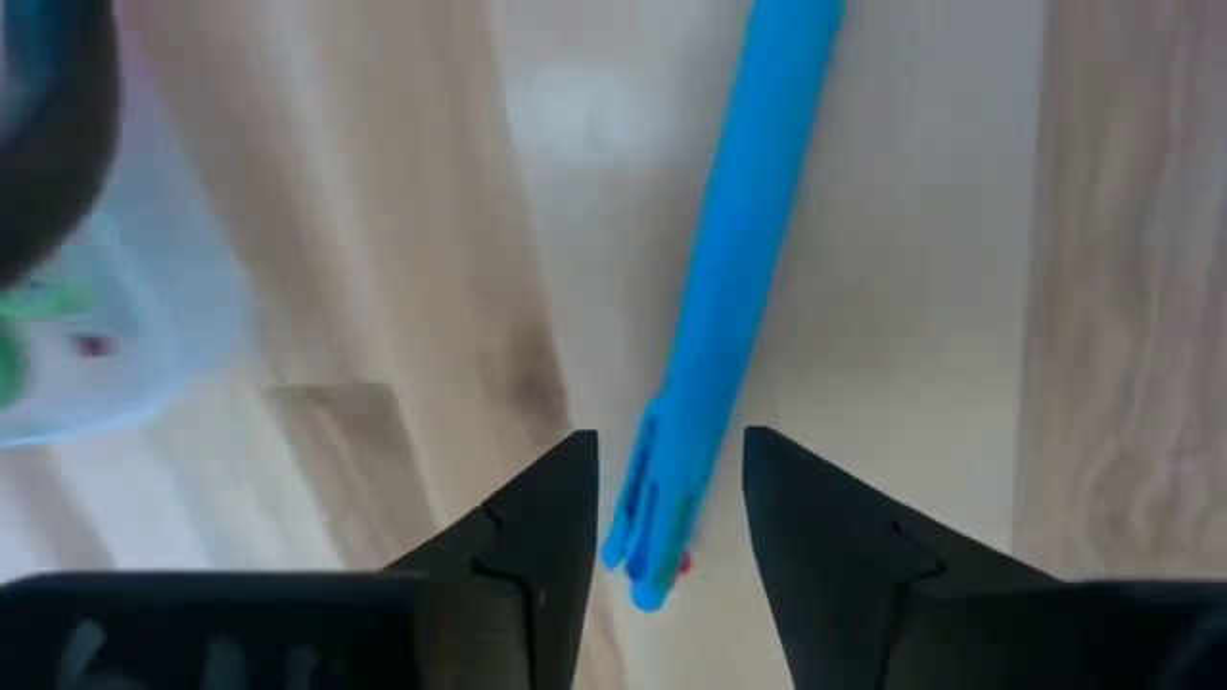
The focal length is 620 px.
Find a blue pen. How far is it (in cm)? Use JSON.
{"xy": [704, 336], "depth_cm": 11.2}
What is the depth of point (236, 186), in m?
0.134
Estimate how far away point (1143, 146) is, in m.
0.092
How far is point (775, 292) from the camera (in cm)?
11.5
